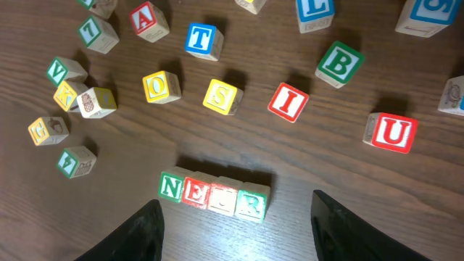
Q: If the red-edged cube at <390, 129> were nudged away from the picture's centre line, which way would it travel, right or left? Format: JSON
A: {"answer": "right"}
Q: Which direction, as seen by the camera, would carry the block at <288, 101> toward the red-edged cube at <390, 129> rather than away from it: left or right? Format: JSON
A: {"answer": "right"}
